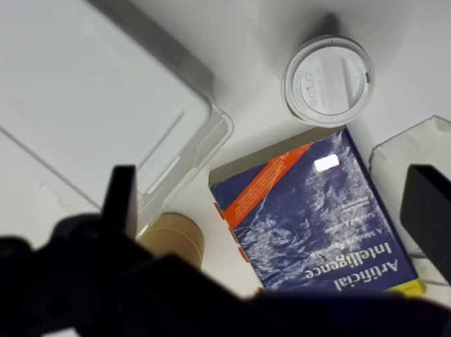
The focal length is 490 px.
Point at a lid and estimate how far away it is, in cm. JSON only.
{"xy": [28, 64], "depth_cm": 53.3}
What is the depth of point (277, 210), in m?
0.65
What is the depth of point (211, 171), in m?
0.68
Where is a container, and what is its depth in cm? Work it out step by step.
Location: (328, 79)
Opposite edges: (298, 119), (359, 45)
Size in pixels = sqrt((359 - 298)^2 + (119 - 45)^2) = 96 px
True size: about 9.5 cm
Distance from the camera = focal length * true size / size in pixels = 490 * 9.5 / 96 = 48.5 cm
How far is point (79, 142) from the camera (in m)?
0.55
